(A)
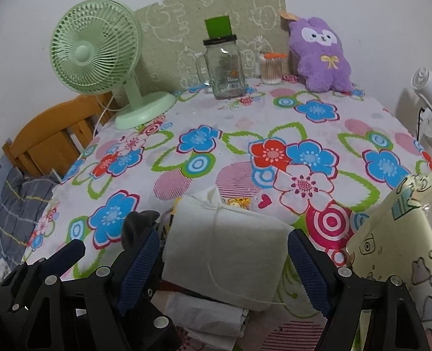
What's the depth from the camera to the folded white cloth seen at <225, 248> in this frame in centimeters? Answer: 12.8 cm.
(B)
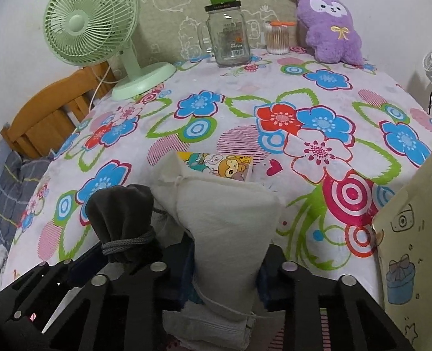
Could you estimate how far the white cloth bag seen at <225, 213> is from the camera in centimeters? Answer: 8.5 cm.
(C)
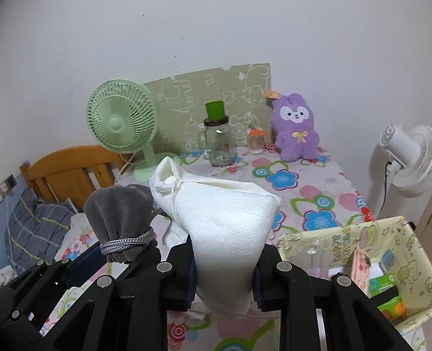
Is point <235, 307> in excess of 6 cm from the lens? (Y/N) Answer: Y.
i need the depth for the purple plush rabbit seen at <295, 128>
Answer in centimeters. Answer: 52.4 cm.
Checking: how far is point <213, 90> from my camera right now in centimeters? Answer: 61.3 cm.
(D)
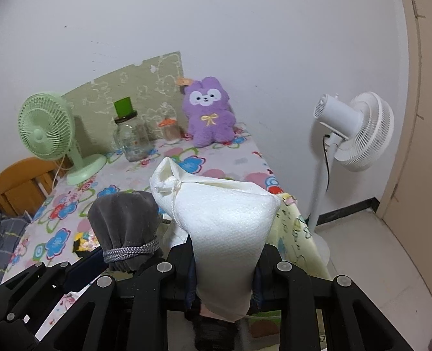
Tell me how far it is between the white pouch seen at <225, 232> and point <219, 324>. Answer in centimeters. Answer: 13.5 cm.
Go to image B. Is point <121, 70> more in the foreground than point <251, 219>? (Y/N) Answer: N.
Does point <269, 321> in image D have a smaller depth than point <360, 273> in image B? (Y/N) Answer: N.
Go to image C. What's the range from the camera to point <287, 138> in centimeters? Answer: 53.4 cm.
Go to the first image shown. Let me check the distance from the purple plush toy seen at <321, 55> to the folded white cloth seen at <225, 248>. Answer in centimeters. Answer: 43.2 cm.
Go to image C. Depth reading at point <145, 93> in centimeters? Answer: 44.1 cm.
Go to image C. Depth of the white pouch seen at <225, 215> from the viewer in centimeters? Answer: 8.3 cm.
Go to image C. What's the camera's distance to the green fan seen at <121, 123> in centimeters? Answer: 45.2 cm.
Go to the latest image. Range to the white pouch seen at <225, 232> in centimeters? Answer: 8.1 cm.
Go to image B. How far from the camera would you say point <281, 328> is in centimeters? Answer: 8.9 cm.
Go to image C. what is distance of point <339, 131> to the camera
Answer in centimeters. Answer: 62.3 cm.
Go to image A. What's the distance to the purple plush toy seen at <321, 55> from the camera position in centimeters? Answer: 32.8 cm.
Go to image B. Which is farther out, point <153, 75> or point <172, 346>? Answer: Point <153, 75>.
